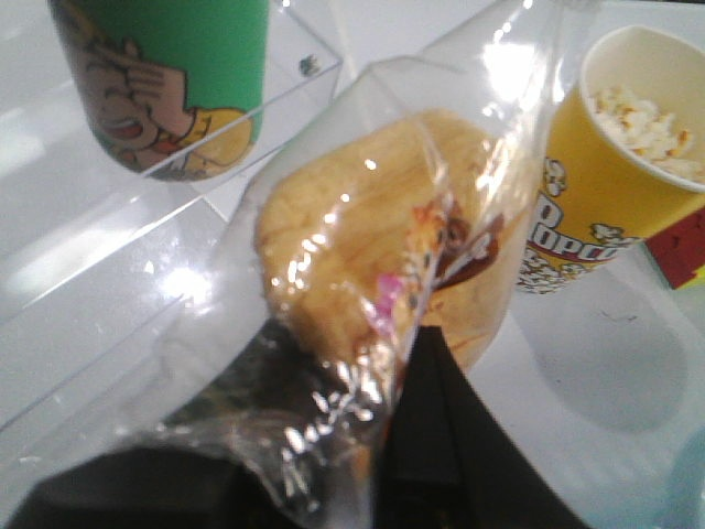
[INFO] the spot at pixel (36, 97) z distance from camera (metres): 0.44
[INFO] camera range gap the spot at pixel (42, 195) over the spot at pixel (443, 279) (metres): 0.28
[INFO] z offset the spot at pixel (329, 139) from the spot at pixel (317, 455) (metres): 0.10
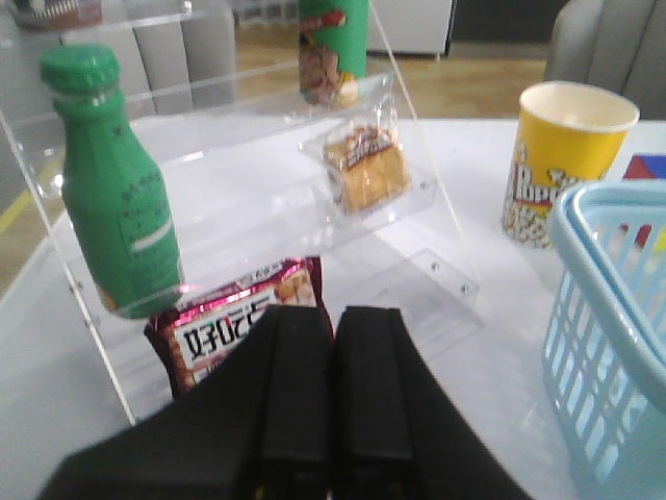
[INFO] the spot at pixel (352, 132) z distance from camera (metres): 0.48
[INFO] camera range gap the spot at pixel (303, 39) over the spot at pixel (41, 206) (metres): 0.12
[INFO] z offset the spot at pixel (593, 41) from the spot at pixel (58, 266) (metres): 0.93
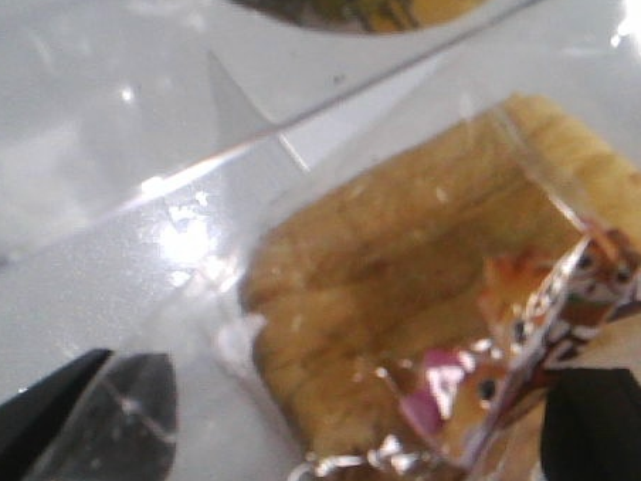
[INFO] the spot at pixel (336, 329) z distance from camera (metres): 0.10
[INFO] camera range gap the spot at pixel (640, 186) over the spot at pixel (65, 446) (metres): 0.02
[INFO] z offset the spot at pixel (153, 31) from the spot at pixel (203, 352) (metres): 0.07
